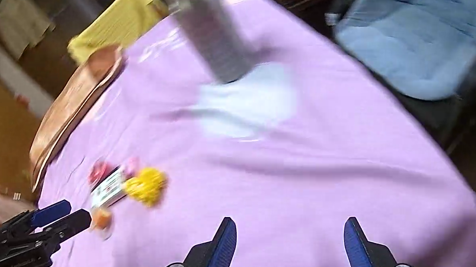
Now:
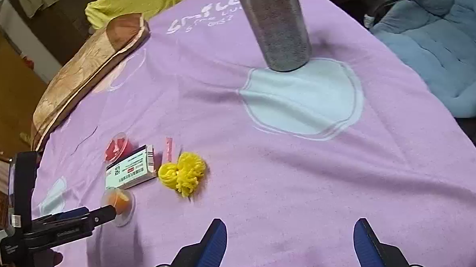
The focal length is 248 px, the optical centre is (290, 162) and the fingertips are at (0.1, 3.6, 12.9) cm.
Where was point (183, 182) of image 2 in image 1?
[145, 193]
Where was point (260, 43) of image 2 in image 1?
[205, 59]
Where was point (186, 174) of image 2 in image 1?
[147, 186]
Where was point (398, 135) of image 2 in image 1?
[327, 124]
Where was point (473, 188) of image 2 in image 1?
[411, 166]
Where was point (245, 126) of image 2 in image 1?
[194, 138]
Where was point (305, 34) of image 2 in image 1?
[240, 45]
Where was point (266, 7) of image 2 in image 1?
[198, 26]
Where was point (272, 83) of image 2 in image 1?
[217, 95]
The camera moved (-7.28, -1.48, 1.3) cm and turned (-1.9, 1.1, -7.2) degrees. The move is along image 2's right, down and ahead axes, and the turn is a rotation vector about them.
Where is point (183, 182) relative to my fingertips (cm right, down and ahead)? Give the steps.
Same point in image 1: (145, 193)
Lens distortion: too large to triangulate
Depth by eye ≈ 25.6 cm
Right of the camera ≈ -11.9 cm
Down from the camera ≈ 2.3 cm
Offset = (right, down, depth) - fingertips = (-11.9, 2.3, 25.6) - (0.1, 3.6, 12.9) = (-12.0, -1.3, 12.7) cm
If I closed now, would that point be between the fingertips? no
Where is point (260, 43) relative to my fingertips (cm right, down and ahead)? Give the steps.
Same point in image 1: (205, 59)
Lens distortion: too large to triangulate
Depth by eye ≈ 30.2 cm
Right of the camera ≈ -4.1 cm
Down from the camera ≈ -16.0 cm
Offset = (right, down, depth) - fingertips = (-4.1, -16.0, 30.2) - (0.1, 3.6, 12.9) = (-4.2, -19.6, 17.3) cm
If I closed now, would that point be between the fingertips? no
